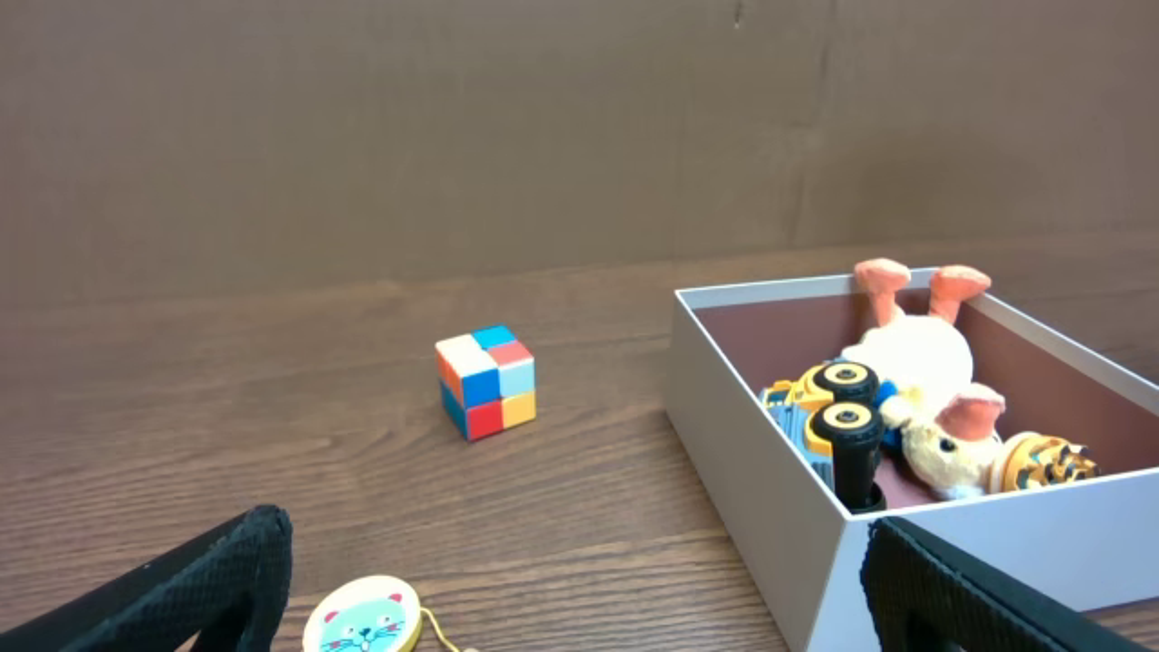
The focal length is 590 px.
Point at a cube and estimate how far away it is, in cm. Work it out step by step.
Location: (484, 359)
Edge pixels: (473, 331), (503, 430)
Size in the image = √((503 - 473)² + (430 - 331)²) = 103 px
Real size ≈ 6.9 cm
Distance from the camera = focal length · real size / size in the image = 590 · 6.9 / 103 = 39.5 cm
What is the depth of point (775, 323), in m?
0.39
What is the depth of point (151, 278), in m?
0.55
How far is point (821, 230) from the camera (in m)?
0.67
